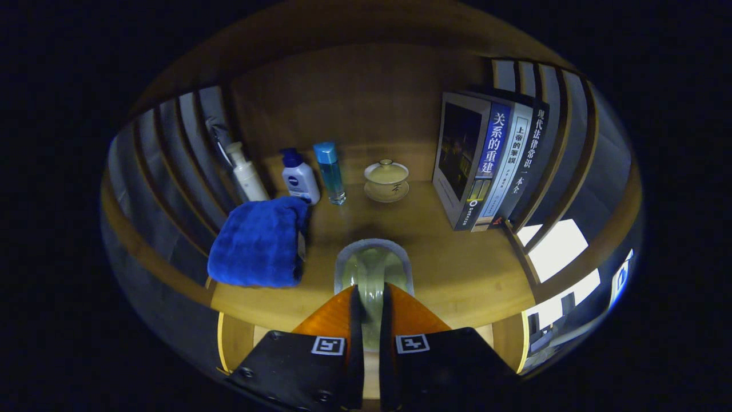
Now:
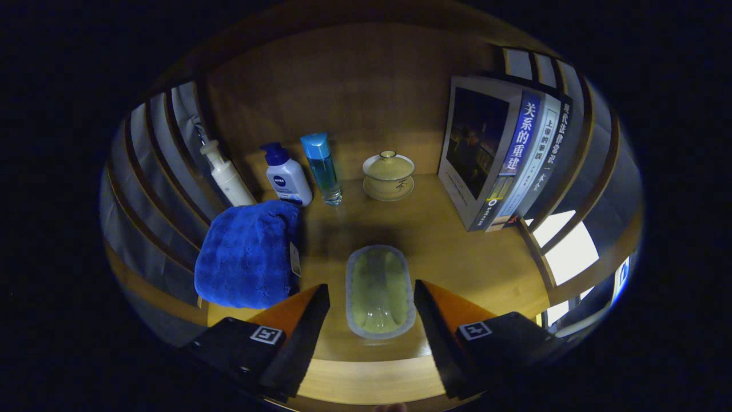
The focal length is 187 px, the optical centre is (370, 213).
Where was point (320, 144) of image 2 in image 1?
[329, 151]
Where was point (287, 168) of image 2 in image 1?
[300, 170]
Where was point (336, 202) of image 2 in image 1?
[340, 202]
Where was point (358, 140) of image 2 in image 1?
[362, 149]
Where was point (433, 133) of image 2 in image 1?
[428, 144]
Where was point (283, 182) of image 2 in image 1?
[296, 182]
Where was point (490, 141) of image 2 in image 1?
[469, 149]
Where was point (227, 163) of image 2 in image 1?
[249, 163]
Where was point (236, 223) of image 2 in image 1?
[253, 214]
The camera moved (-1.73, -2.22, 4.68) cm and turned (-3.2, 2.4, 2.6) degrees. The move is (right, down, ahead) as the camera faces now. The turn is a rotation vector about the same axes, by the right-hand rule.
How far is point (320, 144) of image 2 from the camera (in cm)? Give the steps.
Same point in image 1: (329, 151)
Lens distortion: too large to triangulate
Depth ≈ 25.1 cm
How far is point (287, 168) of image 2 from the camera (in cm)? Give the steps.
Same point in image 1: (300, 170)
Lens distortion: too large to triangulate
Depth ≈ 27.7 cm
